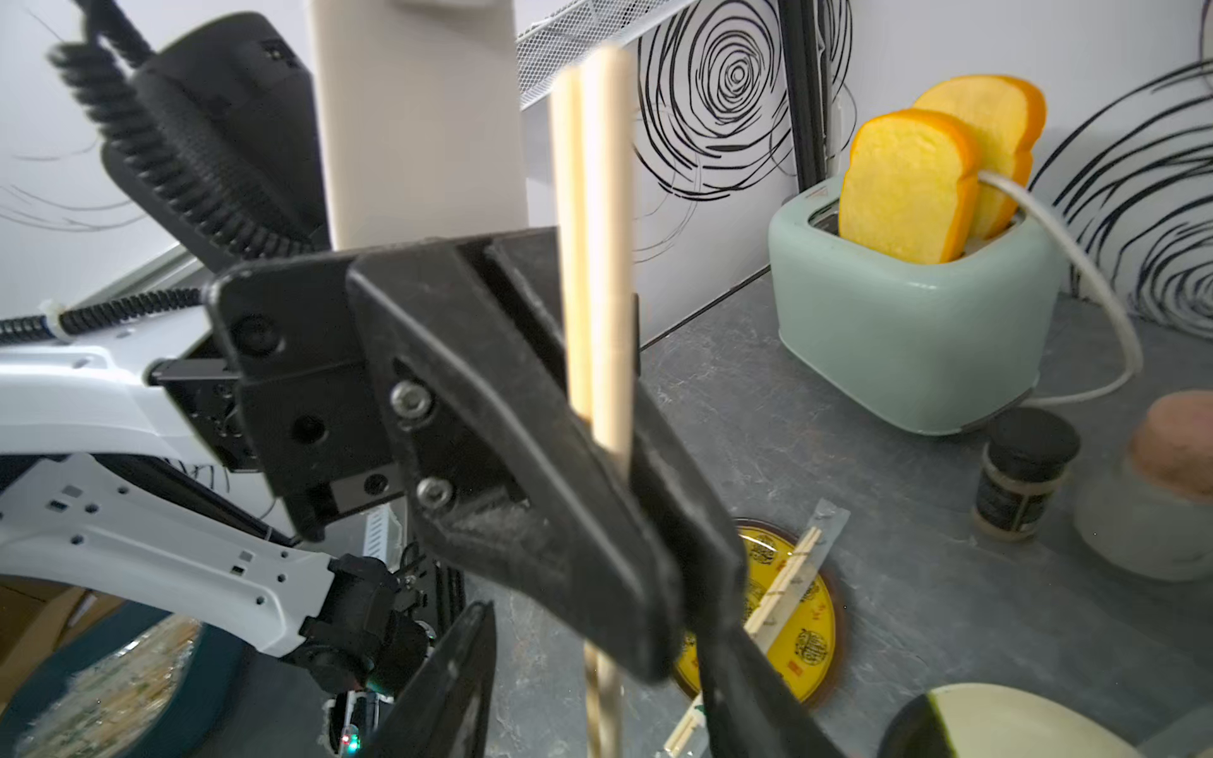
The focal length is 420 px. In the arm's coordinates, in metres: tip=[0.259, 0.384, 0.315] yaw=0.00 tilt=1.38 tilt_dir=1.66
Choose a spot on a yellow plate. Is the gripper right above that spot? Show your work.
Yellow plate: pixel (802, 654)
Spot straight below the gripper: below the image
Offset right in the image: about 0.047 m
Offset up in the image: about 0.088 m
Image right, in the arm's axes = (cos(yaw), sin(yaw)) = (cos(0.00), sin(0.00)) = (1.000, 0.000)
Image up, in the arm's axes = (-sin(yaw), cos(yaw)) = (0.000, 1.000)
Move = offset right * image right + offset up * image up = 0.047 * (1.000, 0.000) + 0.088 * (0.000, 1.000) = (0.047, 0.088) m
Target = tip + move = (0.259, 0.384) + (0.047, 0.088) = (0.306, 0.472) m
Distance to move = sqrt(0.047^2 + 0.088^2) = 0.100 m
Lined up (within 0.02 m)? 0.100 >= 0.02, so no
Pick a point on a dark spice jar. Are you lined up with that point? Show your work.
Dark spice jar: pixel (1030, 451)
Spot straight below the gripper: below the image
Offset right in the image: about 0.208 m
Offset up in the image: about 0.137 m
Image right, in the arm's axes = (cos(yaw), sin(yaw)) = (cos(0.00), sin(0.00)) = (1.000, 0.000)
Image up, in the arm's axes = (-sin(yaw), cos(yaw)) = (0.000, 1.000)
Move = offset right * image right + offset up * image up = 0.208 * (1.000, 0.000) + 0.137 * (0.000, 1.000) = (0.208, 0.137) m
Target = tip + move = (0.259, 0.384) + (0.208, 0.137) = (0.467, 0.521) m
Distance to move = sqrt(0.208^2 + 0.137^2) = 0.249 m
Lined up (within 0.02 m)? 0.249 >= 0.02, so no
